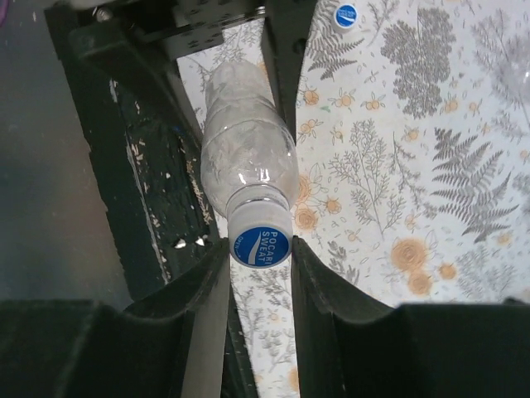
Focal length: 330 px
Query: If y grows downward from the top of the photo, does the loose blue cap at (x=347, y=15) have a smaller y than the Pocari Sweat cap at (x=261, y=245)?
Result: yes
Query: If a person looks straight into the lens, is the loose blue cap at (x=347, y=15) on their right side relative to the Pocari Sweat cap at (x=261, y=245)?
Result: no
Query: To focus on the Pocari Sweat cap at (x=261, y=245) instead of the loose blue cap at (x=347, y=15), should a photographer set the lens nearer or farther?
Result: nearer
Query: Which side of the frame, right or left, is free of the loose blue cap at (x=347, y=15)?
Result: left
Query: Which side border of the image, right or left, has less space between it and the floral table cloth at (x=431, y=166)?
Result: right
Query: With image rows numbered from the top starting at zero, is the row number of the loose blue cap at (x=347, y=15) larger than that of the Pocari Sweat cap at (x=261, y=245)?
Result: no
